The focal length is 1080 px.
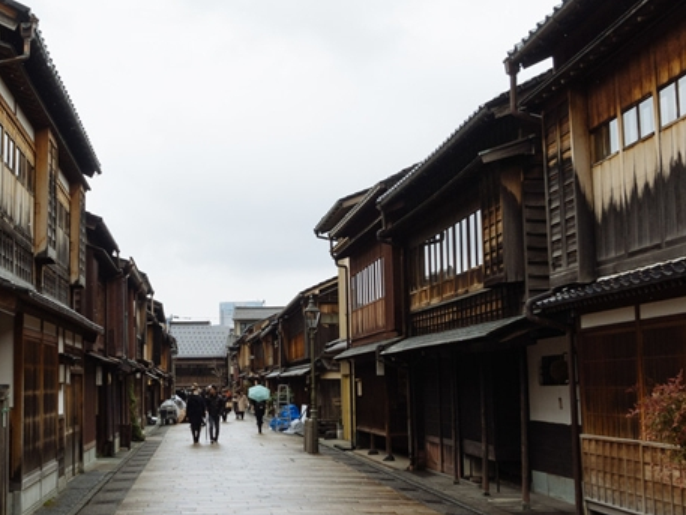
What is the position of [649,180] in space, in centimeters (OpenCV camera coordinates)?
(436, -112, 1676)

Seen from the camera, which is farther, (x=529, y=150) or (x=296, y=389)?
(x=296, y=389)

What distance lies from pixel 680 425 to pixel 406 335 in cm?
1827

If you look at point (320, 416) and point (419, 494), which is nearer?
point (419, 494)

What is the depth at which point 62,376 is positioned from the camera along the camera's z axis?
88.5 feet

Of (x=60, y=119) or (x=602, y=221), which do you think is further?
(x=60, y=119)

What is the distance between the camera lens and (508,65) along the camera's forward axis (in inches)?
765

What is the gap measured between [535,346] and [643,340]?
6487mm

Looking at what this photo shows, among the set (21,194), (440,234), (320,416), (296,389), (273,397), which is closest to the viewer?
(21,194)

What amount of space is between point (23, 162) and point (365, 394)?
2221cm

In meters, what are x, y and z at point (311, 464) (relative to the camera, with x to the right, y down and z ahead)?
(-1.06, 6.60, 35.02)

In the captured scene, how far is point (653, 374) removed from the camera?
16.3 m

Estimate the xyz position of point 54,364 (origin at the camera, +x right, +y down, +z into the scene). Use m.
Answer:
(-6.94, 2.60, 25.54)

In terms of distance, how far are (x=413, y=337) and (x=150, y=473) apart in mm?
8534

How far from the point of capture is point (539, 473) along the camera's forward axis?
965 inches

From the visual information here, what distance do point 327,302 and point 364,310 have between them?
15883 mm

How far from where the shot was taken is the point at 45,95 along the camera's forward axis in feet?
73.0

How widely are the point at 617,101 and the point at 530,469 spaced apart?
843cm

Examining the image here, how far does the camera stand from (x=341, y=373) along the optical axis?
47.0m

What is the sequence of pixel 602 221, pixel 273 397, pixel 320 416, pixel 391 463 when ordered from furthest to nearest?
pixel 273 397
pixel 320 416
pixel 391 463
pixel 602 221

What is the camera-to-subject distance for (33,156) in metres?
23.3

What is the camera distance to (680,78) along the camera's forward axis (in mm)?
15893

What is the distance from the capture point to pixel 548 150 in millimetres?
20256
